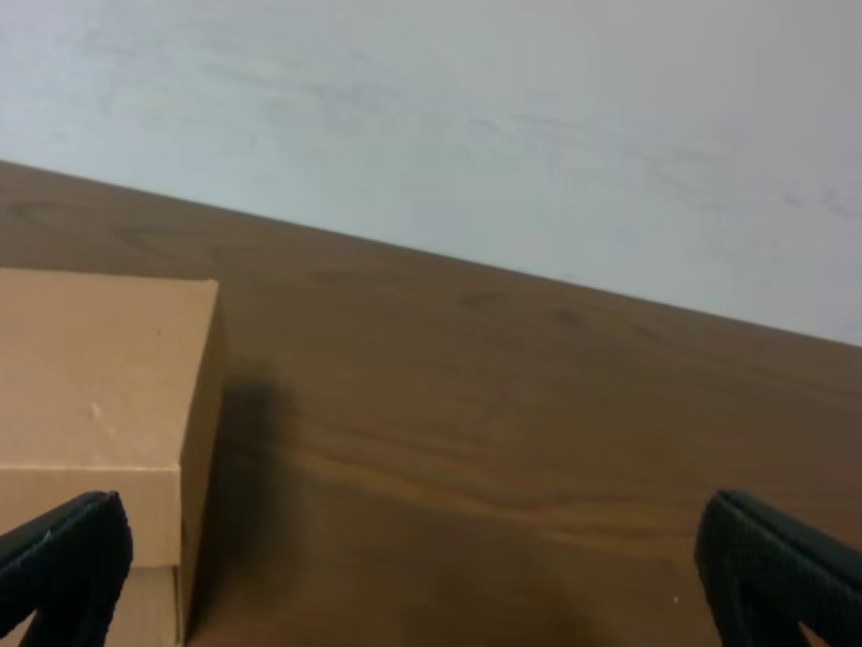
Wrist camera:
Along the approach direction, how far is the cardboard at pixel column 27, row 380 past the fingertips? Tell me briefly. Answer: The cardboard at pixel column 27, row 380: 106 millimetres.
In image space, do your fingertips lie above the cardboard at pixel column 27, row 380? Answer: No.
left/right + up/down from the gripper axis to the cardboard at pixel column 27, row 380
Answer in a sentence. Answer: The gripper should go 135 millimetres to the left and 34 millimetres down.
